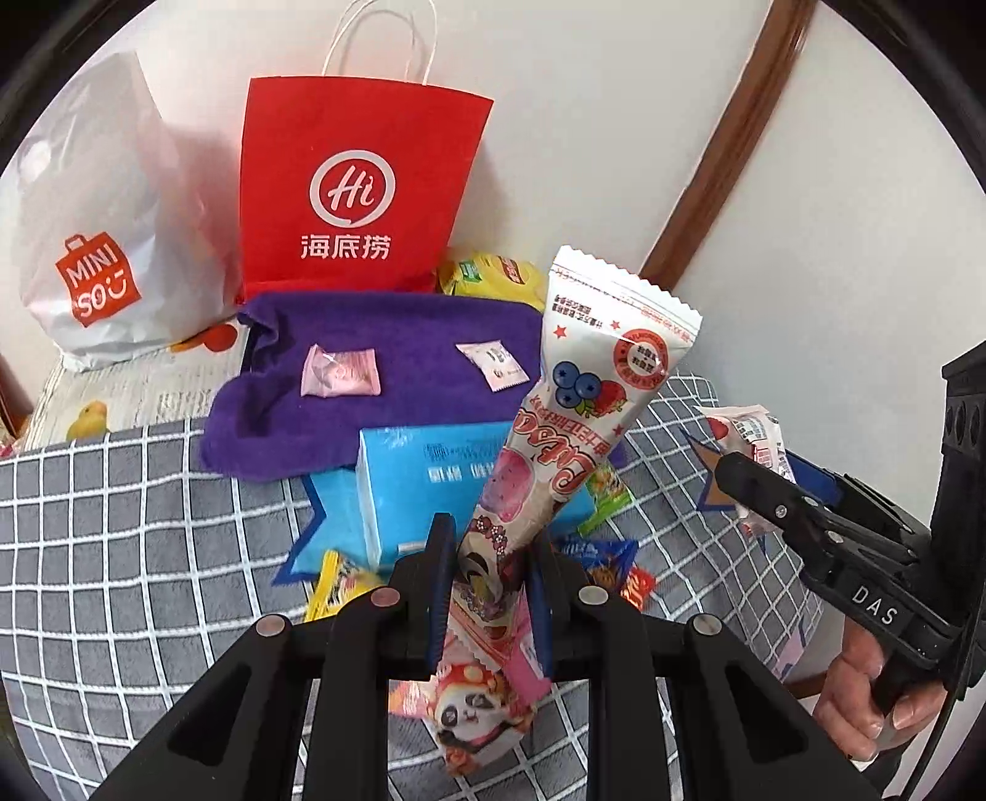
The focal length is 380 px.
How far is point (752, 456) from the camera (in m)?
0.14
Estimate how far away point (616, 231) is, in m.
0.57
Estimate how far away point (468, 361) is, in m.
0.40
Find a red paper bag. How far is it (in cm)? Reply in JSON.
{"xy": [354, 170], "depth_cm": 27.9}
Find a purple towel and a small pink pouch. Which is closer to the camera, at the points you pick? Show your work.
Purple towel: at (254, 426), depth ≈ 25.8 cm
Small pink pouch: at (330, 374), depth ≈ 31.0 cm
Compare the depths: 25.8 < 31.0
Closer to the camera: purple towel
